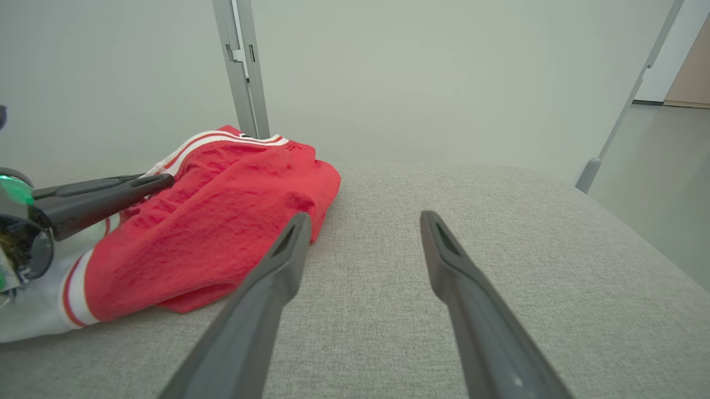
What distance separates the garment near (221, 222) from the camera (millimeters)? 195 millimeters
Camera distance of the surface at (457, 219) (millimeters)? 305 millimeters
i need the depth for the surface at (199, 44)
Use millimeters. 611 millimeters
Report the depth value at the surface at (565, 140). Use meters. 0.765 meters
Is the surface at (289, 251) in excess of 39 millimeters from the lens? yep
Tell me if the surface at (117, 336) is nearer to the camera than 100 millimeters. nope
